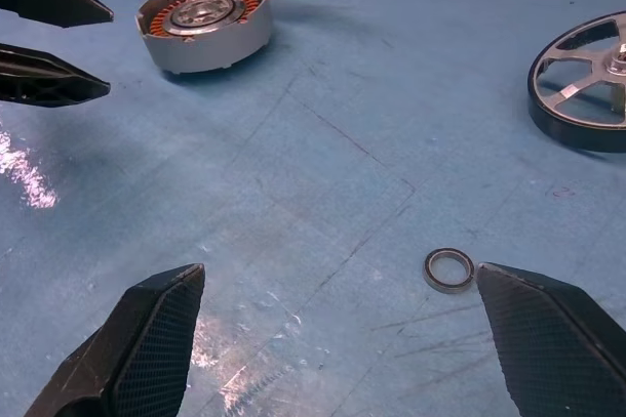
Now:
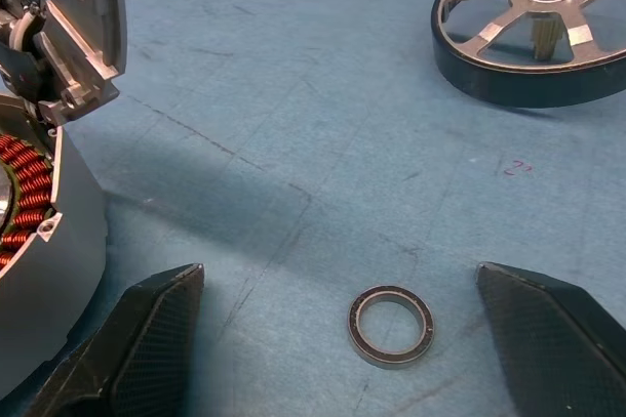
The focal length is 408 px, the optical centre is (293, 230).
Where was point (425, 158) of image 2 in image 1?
[498, 175]
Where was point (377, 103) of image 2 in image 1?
[473, 131]
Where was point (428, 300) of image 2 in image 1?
[475, 261]
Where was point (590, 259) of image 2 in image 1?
[592, 257]
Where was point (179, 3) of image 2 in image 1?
[338, 31]
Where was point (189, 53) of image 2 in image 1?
[343, 75]
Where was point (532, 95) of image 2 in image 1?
[589, 142]
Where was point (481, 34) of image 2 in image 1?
[562, 92]
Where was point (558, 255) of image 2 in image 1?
[571, 251]
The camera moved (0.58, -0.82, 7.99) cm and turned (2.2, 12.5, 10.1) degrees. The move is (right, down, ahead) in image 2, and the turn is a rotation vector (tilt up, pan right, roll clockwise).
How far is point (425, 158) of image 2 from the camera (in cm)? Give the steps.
Match in image 1: (498, 175)
Lens distortion: small
Corrected for the turn = (498, 175) rotated by (-2.2, -12.5, -10.1) degrees = (386, 170)
Disparity in x = 386 - 425 = -39 px
Pixels from centre = 386 - 293 = 93 px
Depth = (focal length * move right - pixels from centre * move ahead) / disparity = (408 * 0.58 - 93 * 7.99) / (-39) = (236.64 - 743.07) / (-39) = -506.43 / (-39) = 13.0 cm
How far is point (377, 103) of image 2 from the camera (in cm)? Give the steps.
Match in image 1: (473, 131)
Lens distortion: small
Corrected for the turn = (473, 131) rotated by (-2.2, -12.5, -10.1) degrees = (357, 133)
Disparity in y = 133 - 103 = 30 px
Pixels from centre = 133 - 230 = -97 px
Depth = (focal length * move down - pixels from centre * move ahead) / disparity = (408 * (-0.82) - (-97) * 7.99) / 30 = (-334.56 - (-775.03)) / 30 = 440.47 / 30 = 14.7 cm
